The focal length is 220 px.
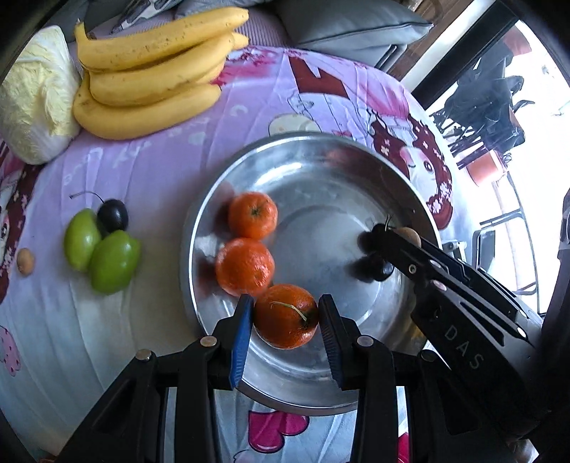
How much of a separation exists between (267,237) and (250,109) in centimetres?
14.8

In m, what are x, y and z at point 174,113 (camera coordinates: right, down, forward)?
(-0.110, -0.132, 0.170)

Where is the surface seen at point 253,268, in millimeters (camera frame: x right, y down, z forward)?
(-19, 15, 137)

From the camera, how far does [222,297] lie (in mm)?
150

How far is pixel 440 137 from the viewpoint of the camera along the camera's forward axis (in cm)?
29.7

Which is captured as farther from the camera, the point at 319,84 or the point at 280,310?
the point at 319,84

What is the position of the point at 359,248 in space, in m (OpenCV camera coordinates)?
(0.071, 0.004, 0.197)

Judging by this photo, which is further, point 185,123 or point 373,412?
point 185,123

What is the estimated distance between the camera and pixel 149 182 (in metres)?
0.161

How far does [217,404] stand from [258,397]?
43 mm

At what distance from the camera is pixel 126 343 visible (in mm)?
125

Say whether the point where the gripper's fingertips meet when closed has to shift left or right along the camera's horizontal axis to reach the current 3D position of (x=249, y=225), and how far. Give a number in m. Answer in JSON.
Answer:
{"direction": "left", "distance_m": 0.024}

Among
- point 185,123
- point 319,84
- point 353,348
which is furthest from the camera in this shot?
point 319,84

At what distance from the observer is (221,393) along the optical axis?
132mm

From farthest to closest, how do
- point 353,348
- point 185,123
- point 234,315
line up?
1. point 185,123
2. point 234,315
3. point 353,348

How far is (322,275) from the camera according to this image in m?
0.182

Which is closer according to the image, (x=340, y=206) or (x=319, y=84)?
(x=340, y=206)

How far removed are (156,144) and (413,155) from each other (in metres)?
0.317

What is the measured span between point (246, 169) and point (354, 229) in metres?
0.113

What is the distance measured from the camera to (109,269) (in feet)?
0.379

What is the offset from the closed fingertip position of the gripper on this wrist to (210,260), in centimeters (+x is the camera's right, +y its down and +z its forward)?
(-5.2, -2.4, 1.8)

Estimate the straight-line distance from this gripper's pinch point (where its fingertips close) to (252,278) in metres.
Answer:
0.025

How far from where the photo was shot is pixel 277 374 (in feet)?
0.468

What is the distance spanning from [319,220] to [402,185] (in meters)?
0.097

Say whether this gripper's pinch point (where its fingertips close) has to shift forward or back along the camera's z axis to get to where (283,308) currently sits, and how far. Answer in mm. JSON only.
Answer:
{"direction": "back", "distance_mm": 23}

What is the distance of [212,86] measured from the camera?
185 millimetres

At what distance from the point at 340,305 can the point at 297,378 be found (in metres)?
0.071
